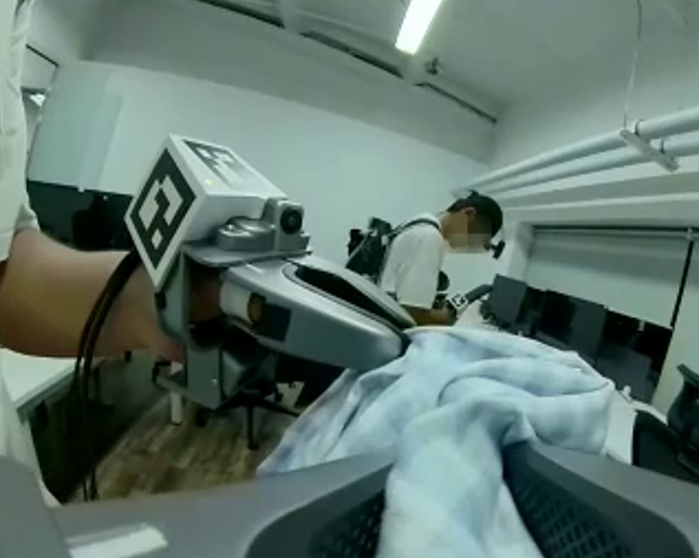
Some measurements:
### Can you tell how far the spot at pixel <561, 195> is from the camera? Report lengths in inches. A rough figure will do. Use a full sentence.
The spot at pixel <561, 195> has a depth from the camera of 86 in.

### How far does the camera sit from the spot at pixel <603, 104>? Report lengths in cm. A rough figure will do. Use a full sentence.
The estimated depth of the spot at pixel <603, 104> from the camera is 175 cm.

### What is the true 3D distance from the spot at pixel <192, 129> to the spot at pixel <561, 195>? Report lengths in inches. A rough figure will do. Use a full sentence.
The distance from the spot at pixel <192, 129> to the spot at pixel <561, 195> is 144 in.

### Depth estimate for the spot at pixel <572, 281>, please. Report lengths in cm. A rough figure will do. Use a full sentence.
Along the camera's viewing axis, the spot at pixel <572, 281> is 221 cm out.

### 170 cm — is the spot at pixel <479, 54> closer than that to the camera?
No

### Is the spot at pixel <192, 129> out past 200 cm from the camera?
Yes

